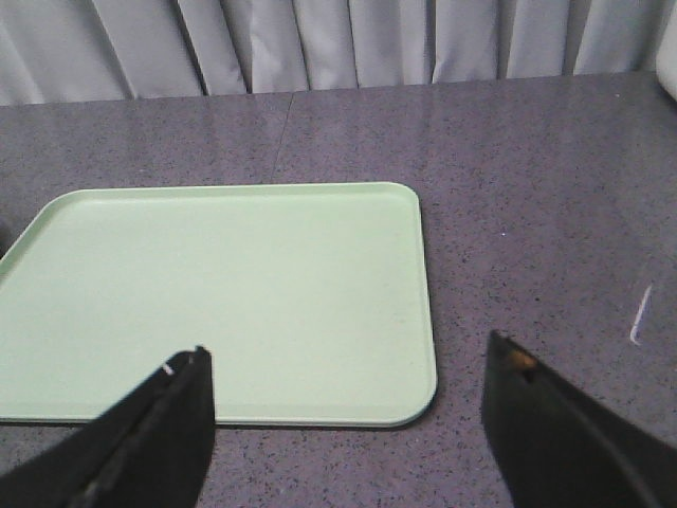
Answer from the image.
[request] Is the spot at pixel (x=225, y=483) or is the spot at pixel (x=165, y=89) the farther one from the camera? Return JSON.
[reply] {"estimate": "spot at pixel (x=165, y=89)"}
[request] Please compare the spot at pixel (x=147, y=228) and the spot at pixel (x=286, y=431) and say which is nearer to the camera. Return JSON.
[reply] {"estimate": "spot at pixel (x=286, y=431)"}
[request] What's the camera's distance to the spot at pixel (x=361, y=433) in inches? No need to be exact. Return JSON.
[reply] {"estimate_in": 13}
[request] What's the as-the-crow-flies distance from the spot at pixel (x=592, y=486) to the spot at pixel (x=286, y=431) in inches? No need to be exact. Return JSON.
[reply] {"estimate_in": 11}
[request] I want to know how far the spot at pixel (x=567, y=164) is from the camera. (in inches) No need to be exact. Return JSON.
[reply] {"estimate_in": 21}
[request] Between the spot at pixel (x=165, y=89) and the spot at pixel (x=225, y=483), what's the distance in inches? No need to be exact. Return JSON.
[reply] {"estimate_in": 24}
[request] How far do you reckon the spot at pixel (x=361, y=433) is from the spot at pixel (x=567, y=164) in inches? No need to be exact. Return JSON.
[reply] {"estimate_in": 15}
